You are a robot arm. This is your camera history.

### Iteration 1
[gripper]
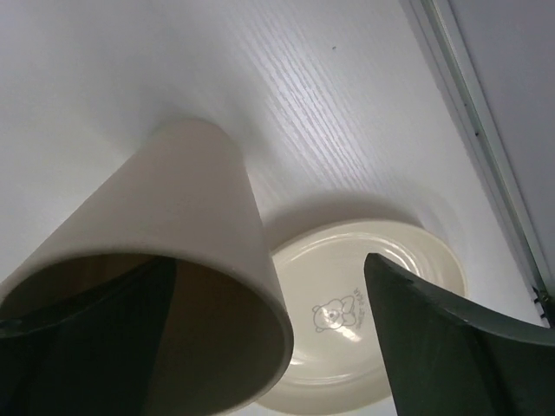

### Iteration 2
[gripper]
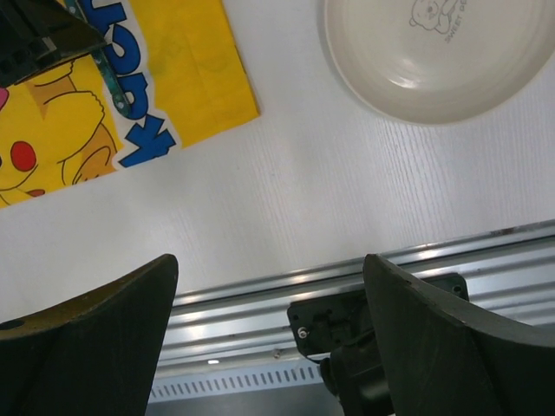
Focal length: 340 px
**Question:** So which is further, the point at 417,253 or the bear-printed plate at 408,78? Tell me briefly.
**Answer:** The point at 417,253.

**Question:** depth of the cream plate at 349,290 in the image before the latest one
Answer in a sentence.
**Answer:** I'd estimate 271 mm.

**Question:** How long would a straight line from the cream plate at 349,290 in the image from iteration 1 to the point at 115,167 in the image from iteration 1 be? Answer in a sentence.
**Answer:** I'd say 191 mm.

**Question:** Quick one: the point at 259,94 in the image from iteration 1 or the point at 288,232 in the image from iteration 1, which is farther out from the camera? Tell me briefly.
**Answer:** Probably the point at 288,232 in the image from iteration 1.

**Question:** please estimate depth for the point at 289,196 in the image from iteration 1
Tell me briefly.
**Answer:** 230 mm.

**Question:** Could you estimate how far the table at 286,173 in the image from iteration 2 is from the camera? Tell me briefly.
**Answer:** Roughly 364 mm from the viewpoint.

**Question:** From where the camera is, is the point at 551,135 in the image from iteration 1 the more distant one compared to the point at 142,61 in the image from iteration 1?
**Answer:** yes

